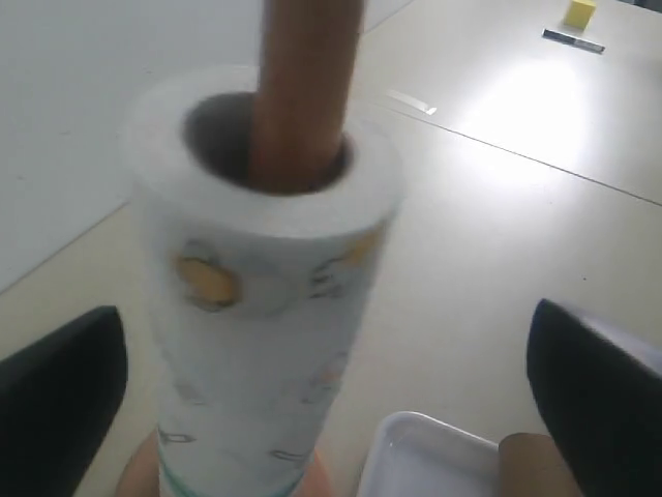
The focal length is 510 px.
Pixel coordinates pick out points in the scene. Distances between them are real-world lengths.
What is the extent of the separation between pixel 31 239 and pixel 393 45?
2.564 feet

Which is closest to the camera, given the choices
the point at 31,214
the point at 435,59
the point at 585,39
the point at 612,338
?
the point at 612,338

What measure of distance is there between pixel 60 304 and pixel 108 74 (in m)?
0.195

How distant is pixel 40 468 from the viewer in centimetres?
8.7

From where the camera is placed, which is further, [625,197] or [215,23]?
[625,197]

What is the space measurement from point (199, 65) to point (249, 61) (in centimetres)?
10.6

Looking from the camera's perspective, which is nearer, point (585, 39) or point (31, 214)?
point (31, 214)

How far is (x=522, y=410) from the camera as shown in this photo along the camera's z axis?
0.403m

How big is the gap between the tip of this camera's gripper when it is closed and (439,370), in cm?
32.5

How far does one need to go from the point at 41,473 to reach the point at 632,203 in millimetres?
742

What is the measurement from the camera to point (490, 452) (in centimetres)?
36.2

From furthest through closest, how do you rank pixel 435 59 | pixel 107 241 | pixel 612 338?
pixel 435 59 → pixel 107 241 → pixel 612 338

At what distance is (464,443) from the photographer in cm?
36.7

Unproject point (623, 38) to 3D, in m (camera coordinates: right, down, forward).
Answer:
(0.735, -0.466, 1.286)

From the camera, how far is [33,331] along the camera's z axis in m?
0.397

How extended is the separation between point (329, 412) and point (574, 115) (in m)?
0.723

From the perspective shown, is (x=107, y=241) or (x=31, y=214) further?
(x=107, y=241)

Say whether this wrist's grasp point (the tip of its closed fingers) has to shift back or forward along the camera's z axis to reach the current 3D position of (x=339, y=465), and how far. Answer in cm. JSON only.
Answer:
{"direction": "forward", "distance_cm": 22.6}

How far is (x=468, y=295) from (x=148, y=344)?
292 mm

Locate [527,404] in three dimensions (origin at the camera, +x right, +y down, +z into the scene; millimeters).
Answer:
(157, 142, 408)

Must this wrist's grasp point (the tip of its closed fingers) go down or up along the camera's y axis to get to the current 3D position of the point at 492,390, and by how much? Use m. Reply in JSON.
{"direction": "down", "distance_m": 0.101}

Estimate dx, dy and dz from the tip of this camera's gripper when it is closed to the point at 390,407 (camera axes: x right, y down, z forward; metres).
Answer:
(0.045, 0.105, 0.265)

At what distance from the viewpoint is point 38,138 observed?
39.5cm

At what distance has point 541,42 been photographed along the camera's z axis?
115.7 centimetres

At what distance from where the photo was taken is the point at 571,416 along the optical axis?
0.343ft

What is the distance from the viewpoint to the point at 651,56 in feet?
3.949

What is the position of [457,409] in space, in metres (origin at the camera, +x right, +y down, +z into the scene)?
(0.099, 0.141, 0.394)
